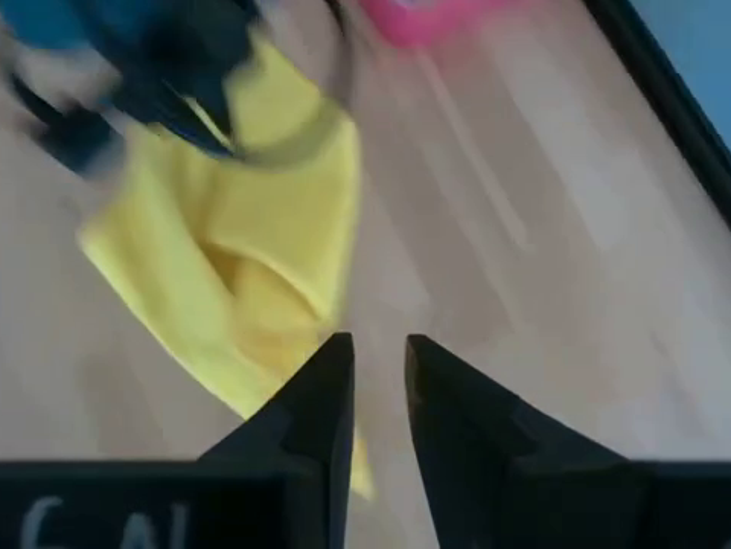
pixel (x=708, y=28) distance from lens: 17 inches
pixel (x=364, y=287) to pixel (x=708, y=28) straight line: 15 inches
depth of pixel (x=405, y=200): 16 inches
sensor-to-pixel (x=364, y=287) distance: 16 inches
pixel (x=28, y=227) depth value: 16 inches
